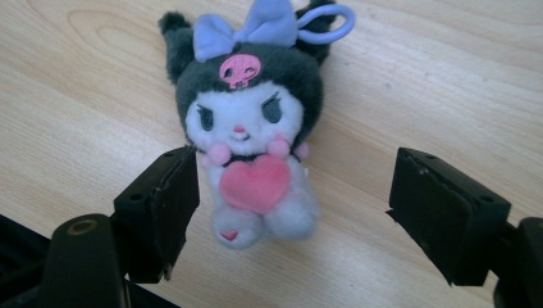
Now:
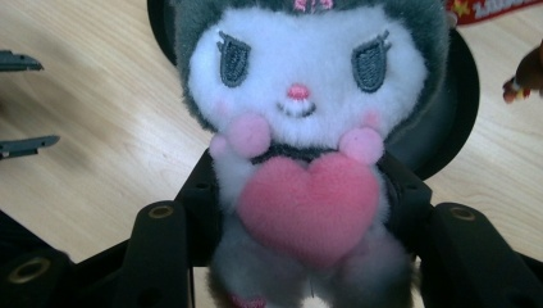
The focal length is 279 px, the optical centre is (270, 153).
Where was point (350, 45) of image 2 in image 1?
moved
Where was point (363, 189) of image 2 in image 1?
moved
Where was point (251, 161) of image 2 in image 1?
moved
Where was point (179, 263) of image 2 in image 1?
on the gripper
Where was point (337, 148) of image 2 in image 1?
moved
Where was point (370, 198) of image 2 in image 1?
moved
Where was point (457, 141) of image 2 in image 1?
out of view
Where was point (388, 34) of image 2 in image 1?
moved
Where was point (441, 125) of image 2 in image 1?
out of view
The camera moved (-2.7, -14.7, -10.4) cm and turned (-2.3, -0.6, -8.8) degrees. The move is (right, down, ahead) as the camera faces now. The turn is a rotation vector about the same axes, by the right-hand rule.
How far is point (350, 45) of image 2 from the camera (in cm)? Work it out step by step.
Match in image 1: it moved, so can't triangulate
Depth by eye ~ 6.9 cm
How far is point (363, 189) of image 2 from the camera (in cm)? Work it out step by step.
Match in image 1: it moved, so can't triangulate
Depth by eye ~ 7.2 cm
